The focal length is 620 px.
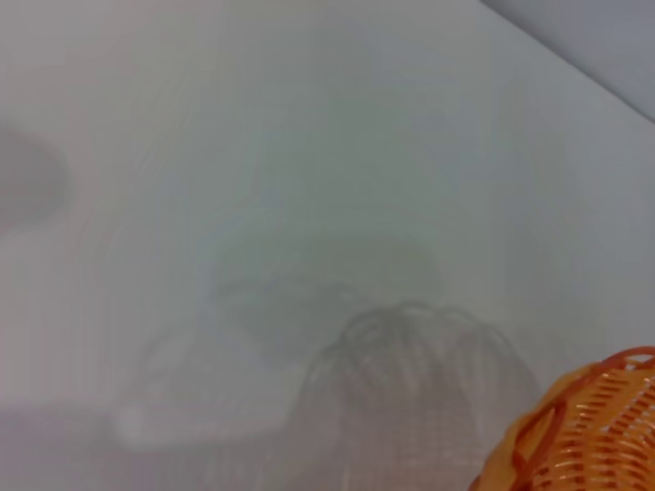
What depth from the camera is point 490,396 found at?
31.0cm

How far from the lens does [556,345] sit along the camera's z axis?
1.177 feet

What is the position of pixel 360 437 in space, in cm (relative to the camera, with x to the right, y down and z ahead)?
(1.6, 7.6, 25.0)

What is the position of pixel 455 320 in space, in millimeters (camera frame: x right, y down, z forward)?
(66, 35, 305)

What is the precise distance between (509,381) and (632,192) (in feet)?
0.767

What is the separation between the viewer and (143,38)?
0.745 feet

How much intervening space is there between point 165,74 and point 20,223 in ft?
0.257

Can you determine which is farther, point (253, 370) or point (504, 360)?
point (504, 360)

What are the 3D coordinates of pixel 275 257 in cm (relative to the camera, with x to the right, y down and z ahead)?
(-1.8, 0.4, 24.3)

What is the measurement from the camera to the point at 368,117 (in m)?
0.298

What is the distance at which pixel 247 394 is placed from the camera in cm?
22.1

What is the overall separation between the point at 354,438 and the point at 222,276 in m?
0.084

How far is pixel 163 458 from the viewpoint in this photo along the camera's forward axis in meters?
0.196

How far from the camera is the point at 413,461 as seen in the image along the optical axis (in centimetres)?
26.6

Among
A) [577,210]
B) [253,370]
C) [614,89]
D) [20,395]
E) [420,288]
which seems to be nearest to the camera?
[20,395]

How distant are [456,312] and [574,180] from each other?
169 mm

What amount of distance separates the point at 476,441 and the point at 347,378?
3.32 inches

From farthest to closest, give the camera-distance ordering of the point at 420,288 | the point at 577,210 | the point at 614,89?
the point at 614,89
the point at 577,210
the point at 420,288

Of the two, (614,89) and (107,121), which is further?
(614,89)

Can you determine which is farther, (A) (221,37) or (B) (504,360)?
(B) (504,360)

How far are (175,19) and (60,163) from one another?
0.077 meters

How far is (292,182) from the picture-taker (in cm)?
25.7

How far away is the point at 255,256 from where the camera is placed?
0.237 metres
